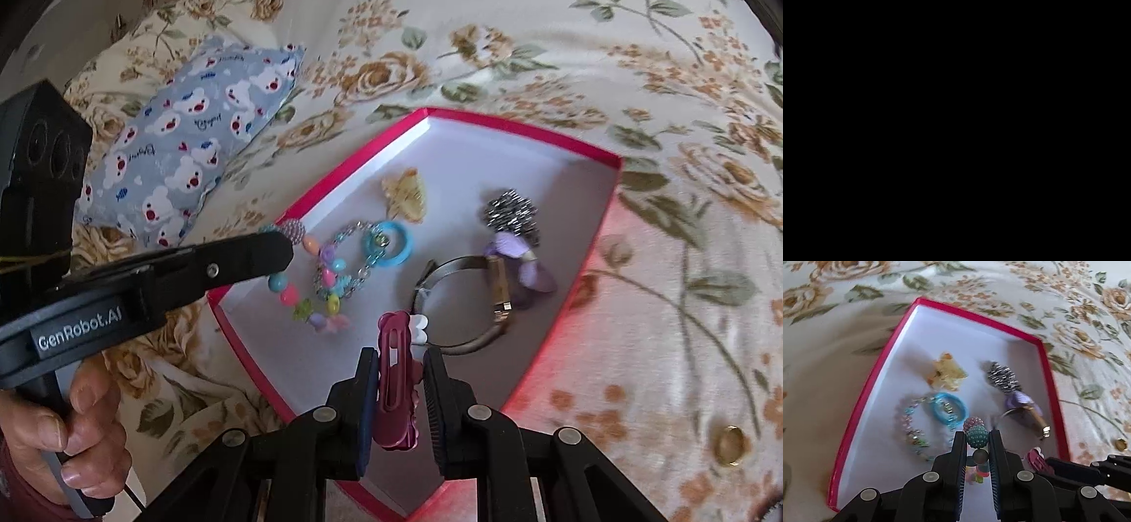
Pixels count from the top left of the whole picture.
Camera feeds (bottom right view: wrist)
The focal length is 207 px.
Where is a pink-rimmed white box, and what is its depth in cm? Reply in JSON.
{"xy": [893, 370], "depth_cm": 22.1}
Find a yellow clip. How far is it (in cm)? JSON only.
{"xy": [945, 373], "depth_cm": 21.8}
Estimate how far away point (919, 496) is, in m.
0.066
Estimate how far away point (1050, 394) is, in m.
0.264
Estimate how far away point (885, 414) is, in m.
0.187
